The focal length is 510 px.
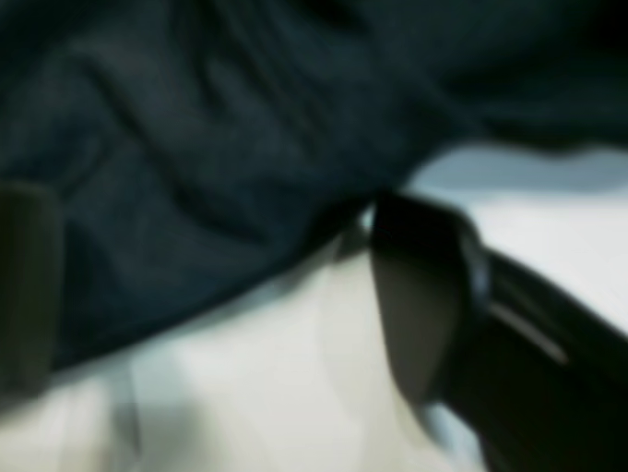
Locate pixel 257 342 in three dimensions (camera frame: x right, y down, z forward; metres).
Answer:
(-0.013, 0.025, 0.116)

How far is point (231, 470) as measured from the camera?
4.33 inches

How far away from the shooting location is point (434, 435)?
10.9 centimetres

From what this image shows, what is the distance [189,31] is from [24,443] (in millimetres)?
111

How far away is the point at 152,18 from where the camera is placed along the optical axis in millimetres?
121

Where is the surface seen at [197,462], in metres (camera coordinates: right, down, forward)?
(-0.027, 0.052, 0.111)

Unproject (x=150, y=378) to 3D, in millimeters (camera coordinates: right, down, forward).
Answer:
(-39, 34, 115)

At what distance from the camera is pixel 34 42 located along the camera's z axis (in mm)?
118

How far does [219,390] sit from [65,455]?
0.044m

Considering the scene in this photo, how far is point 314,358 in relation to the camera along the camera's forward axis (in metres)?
0.115

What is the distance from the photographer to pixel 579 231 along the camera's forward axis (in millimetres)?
116

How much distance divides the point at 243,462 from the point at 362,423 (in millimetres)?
28

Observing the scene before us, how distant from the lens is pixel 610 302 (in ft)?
0.366

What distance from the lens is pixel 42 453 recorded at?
0.115 metres

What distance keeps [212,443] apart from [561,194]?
0.093m

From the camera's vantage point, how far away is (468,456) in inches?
4.22
